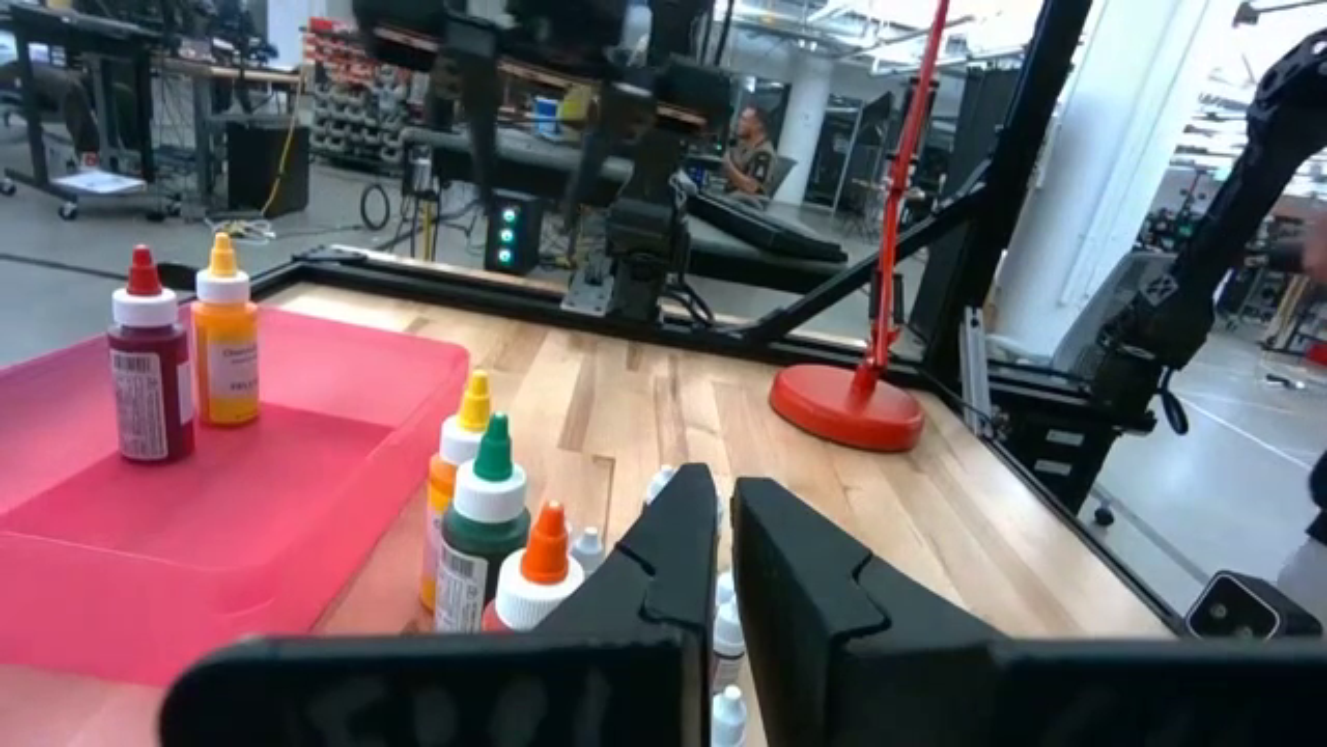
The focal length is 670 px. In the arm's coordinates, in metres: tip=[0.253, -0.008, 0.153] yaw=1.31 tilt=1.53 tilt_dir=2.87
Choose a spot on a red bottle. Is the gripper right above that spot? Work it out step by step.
Red bottle: pixel (144, 355)
Going straight down, the gripper lands: below the image
Gap right in the image ≈ -0.283 m
Gap up in the image ≈ 0.253 m
Image right, in the arm's axes = (cos(yaw), sin(yaw)) = (cos(1.31), sin(1.31)) = (0.258, 0.966)
Image up, in the arm's axes = (-sin(yaw), cos(yaw)) = (-0.966, 0.258)
Move = gap right × image right + gap up × image up = -0.283 × (0.258, 0.966) + 0.253 × (-0.966, 0.258) = (-0.317, -0.208) m
Goal = tip + move = (0.253, -0.008) + (-0.317, -0.208) = (-0.064, -0.216) m
Length of the move = √((-0.317)² + (-0.208)²) = 0.379 m
Lined up (within 0.02 m)? 0.379 ≥ 0.02, so no
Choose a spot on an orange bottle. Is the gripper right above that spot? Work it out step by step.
Orange bottle: pixel (224, 330)
Going straight down, the gripper lands: below the image
Gap right in the image ≈ -0.270 m
Gap up in the image ≈ 0.305 m
Image right, in the arm's axes = (cos(yaw), sin(yaw)) = (cos(1.31), sin(1.31)) = (0.258, 0.966)
Image up, in the arm's axes = (-sin(yaw), cos(yaw)) = (-0.966, 0.258)
Move = gap right × image right + gap up × image up = -0.270 × (0.258, 0.966) + 0.305 × (-0.966, 0.258) = (-0.364, -0.182) m
Goal = tip + move = (0.253, -0.008) + (-0.364, -0.182) = (-0.111, -0.190) m
Length of the move = √((-0.364)² + (-0.182)²) = 0.407 m
Lined up (within 0.02 m)? 0.407 ≥ 0.02, so no
